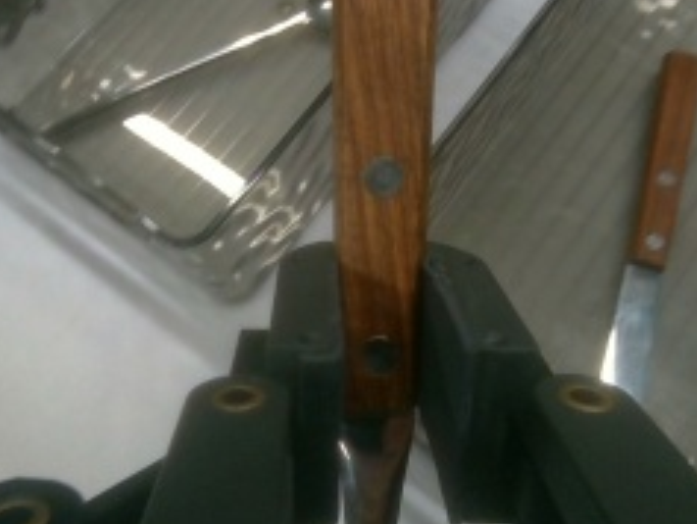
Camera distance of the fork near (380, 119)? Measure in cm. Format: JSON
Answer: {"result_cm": 7.6}
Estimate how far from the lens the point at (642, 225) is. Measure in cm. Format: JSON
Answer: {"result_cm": 25.3}
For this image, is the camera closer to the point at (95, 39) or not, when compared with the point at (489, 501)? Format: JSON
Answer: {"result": false}
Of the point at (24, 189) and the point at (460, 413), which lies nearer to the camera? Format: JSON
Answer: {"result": "point at (460, 413)"}
